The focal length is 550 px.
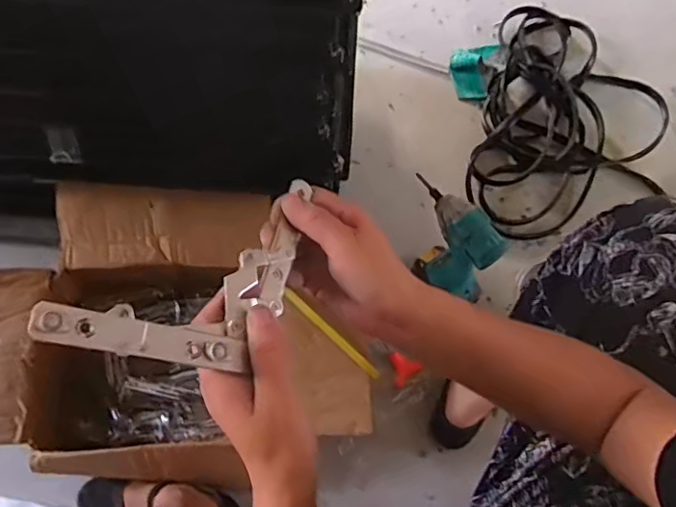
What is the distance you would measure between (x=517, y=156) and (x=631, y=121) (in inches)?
13.25

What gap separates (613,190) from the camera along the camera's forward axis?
3.753 ft

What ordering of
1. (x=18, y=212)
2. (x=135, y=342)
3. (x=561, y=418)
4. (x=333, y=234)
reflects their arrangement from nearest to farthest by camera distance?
(x=135, y=342), (x=333, y=234), (x=561, y=418), (x=18, y=212)

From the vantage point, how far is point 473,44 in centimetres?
136.2

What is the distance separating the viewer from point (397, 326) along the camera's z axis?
0.396 metres

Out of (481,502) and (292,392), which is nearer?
(292,392)

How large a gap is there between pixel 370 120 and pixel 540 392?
908mm

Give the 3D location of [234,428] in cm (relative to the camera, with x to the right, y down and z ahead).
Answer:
(-6.2, 10.5, 32.7)

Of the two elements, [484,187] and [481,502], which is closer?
[481,502]

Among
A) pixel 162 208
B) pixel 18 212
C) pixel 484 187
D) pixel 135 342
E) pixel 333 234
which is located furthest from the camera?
pixel 484 187

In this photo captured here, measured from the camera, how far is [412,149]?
1204 millimetres

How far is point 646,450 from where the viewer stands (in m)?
0.378

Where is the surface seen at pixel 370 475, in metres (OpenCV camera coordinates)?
(0.052, 0.361, 0.884)

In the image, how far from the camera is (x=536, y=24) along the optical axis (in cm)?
134.1

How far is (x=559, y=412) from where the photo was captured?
1.394 feet

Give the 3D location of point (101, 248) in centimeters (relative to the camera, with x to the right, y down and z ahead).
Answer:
(-38.4, -0.8, 88.3)

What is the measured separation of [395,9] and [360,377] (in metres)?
0.981

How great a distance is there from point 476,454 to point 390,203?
0.507 m

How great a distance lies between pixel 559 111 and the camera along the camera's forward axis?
47.51 inches

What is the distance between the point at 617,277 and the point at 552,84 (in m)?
0.802

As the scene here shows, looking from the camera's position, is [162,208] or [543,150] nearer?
[162,208]

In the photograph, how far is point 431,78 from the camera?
1278mm

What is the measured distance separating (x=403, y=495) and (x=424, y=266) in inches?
15.29
